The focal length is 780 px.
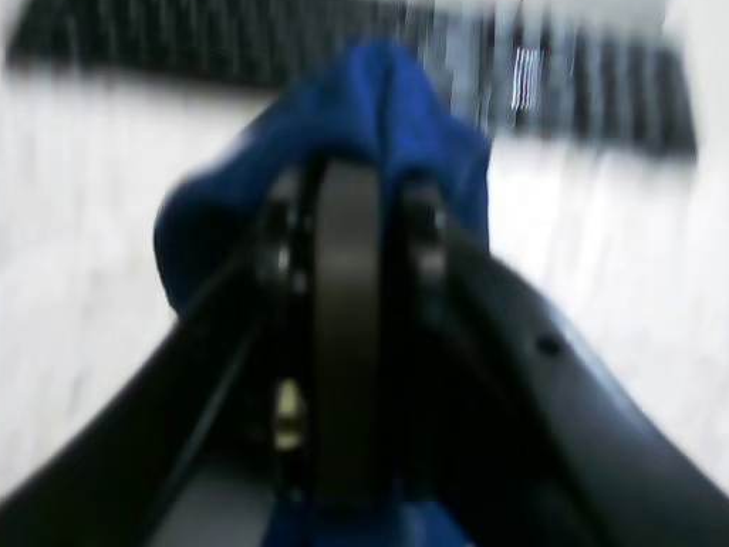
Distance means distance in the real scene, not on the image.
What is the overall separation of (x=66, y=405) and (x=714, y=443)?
333 millimetres

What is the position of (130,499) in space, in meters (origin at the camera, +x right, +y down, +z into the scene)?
(-0.019, 0.018, 0.063)

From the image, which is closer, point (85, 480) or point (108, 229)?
point (85, 480)

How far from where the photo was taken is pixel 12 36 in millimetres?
472

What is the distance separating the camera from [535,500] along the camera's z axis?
0.071 metres

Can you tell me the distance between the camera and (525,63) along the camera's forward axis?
20.51 inches

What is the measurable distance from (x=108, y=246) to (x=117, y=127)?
0.269 ft

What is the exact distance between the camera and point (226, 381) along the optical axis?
7.9cm

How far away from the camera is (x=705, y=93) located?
1.799 feet

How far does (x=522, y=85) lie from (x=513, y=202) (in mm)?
89

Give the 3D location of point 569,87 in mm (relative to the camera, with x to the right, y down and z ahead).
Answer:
(135, -123, 515)

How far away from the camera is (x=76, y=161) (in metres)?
0.442

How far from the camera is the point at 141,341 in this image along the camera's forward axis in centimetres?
39.4

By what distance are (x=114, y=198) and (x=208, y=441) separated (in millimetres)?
386

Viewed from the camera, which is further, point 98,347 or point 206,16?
point 206,16

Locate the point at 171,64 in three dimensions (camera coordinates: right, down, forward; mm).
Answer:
(-117, -126, 476)

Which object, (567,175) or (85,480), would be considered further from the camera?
(567,175)

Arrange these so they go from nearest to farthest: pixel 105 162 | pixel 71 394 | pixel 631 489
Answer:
pixel 631 489
pixel 71 394
pixel 105 162

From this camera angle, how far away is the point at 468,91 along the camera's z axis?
1.638ft

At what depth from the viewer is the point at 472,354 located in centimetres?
8.5

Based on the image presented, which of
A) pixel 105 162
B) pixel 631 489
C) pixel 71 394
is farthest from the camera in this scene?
pixel 105 162

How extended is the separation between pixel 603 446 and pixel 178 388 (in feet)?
0.133

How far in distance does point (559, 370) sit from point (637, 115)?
0.475m
